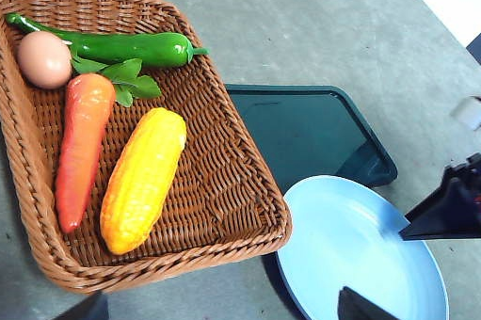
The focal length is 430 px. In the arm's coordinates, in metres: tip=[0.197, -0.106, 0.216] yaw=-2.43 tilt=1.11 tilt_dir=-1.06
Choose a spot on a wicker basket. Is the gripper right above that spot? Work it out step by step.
Wicker basket: at (164, 263)
Going straight down, the gripper lands: below the image
Error right in the image ~ 0.009 m
Error up in the image ~ 0.091 m
Image right, in the arm's axes = (cos(yaw), sin(yaw)) = (cos(-2.43), sin(-2.43)) = (-0.757, -0.653)
Image up, in the arm's axes = (-sin(yaw), cos(yaw)) = (0.653, -0.757)
Move = error right * image right + error up * image up = 0.009 * (-0.757, -0.653) + 0.091 * (0.653, -0.757) = (0.053, -0.075) m
New position = tip + move = (0.197, -0.106) + (0.053, -0.075) = (0.250, -0.181) m
Distance to move = sqrt(0.053**2 + (-0.075)**2) = 0.092 m
Lined up (within 0.02 m)? 0.092 >= 0.02, so no
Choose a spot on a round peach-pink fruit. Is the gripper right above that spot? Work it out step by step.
Round peach-pink fruit: at (43, 59)
Going straight down, the gripper lands: below the image
Error right in the image ~ -0.110 m
Error up in the image ~ 0.260 m
Image right, in the arm's axes = (cos(yaw), sin(yaw)) = (cos(-2.43), sin(-2.43)) = (-0.757, -0.653)
Image up, in the arm's axes = (-sin(yaw), cos(yaw)) = (0.653, -0.757)
Move = error right * image right + error up * image up = -0.110 * (-0.757, -0.653) + 0.260 * (0.653, -0.757) = (0.253, -0.125) m
New position = tip + move = (0.197, -0.106) + (0.253, -0.125) = (0.450, -0.231) m
Distance to move = sqrt(0.253**2 + (-0.125)**2) = 0.282 m
Lined up (within 0.02 m)? 0.282 >= 0.02, so no
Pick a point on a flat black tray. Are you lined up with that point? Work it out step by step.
Flat black tray: at (302, 132)
Going straight down, the gripper lands: below the image
Error right in the image ~ 0.177 m
Error up in the image ~ 0.353 m
Image right, in the arm's axes = (cos(yaw), sin(yaw)) = (cos(-2.43), sin(-2.43)) = (-0.757, -0.653)
Image up, in the arm's axes = (-sin(yaw), cos(yaw)) = (0.653, -0.757)
Move = error right * image right + error up * image up = 0.177 * (-0.757, -0.653) + 0.353 * (0.653, -0.757) = (0.097, -0.383) m
New position = tip + move = (0.197, -0.106) + (0.097, -0.383) = (0.294, -0.489) m
Distance to move = sqrt(0.097**2 + (-0.383)**2) = 0.395 m
Lined up (within 0.02 m)? 0.395 >= 0.02, so no
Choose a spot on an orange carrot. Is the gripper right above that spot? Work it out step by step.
Orange carrot: at (85, 146)
Going straight down, the gripper lands: below the image
Error right in the image ~ -0.060 m
Error up in the image ~ 0.189 m
Image right, in the arm's axes = (cos(yaw), sin(yaw)) = (cos(-2.43), sin(-2.43)) = (-0.757, -0.653)
Image up, in the arm's axes = (-sin(yaw), cos(yaw)) = (0.653, -0.757)
Move = error right * image right + error up * image up = -0.060 * (-0.757, -0.653) + 0.189 * (0.653, -0.757) = (0.169, -0.104) m
New position = tip + move = (0.197, -0.106) + (0.169, -0.104) = (0.366, -0.210) m
Distance to move = sqrt(0.169**2 + (-0.104)**2) = 0.198 m
Lined up (within 0.02 m)? 0.198 >= 0.02, so no
